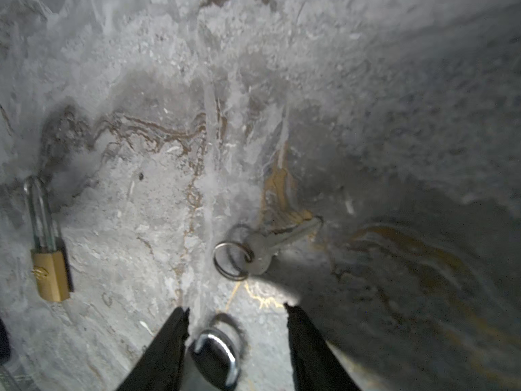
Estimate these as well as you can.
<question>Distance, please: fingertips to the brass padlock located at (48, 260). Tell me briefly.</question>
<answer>My estimate: 21.2 cm.</answer>
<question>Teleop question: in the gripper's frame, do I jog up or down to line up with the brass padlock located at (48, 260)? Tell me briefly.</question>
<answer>It's down in the gripper's frame.</answer>
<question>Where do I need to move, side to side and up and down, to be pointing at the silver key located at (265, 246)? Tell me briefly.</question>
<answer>You'd go 1.4 cm right and 2.0 cm up.</answer>
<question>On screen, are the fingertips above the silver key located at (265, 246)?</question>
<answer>No.</answer>
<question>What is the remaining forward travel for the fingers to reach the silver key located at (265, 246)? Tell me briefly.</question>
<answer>2.0 cm forward.</answer>
